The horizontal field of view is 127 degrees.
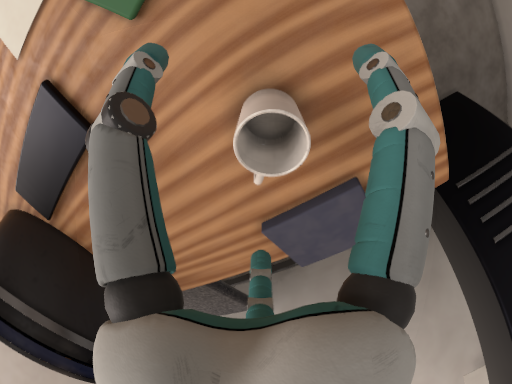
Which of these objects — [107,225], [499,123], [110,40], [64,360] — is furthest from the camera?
[499,123]

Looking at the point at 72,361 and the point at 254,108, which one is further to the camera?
the point at 72,361

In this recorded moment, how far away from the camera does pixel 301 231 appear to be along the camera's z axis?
1.516ft

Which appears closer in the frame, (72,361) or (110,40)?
(110,40)

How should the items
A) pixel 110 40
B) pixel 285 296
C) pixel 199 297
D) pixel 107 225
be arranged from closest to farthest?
pixel 107 225, pixel 110 40, pixel 199 297, pixel 285 296

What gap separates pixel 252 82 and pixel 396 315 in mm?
322

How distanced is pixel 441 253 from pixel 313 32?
162.3cm

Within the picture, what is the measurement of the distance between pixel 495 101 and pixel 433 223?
1.033 m

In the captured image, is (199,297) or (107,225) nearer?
(107,225)

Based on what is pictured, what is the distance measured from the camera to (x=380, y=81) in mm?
65

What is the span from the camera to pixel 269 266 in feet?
0.609

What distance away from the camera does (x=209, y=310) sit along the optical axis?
1410 mm

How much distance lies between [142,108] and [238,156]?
0.696 feet

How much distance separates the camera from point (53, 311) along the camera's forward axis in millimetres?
424

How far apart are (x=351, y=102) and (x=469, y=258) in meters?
0.761

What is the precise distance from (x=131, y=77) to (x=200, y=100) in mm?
275

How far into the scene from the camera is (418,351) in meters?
0.888

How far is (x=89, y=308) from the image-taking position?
21.64 inches

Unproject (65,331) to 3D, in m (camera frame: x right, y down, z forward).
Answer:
(-0.559, 0.409, 0.423)

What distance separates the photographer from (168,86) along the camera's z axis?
0.302 m

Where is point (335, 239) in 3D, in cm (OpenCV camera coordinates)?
(17.5, 10.4, 48.0)

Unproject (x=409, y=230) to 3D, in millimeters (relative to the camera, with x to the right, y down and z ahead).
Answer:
(32, 8, 40)

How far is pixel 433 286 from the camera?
1083 mm
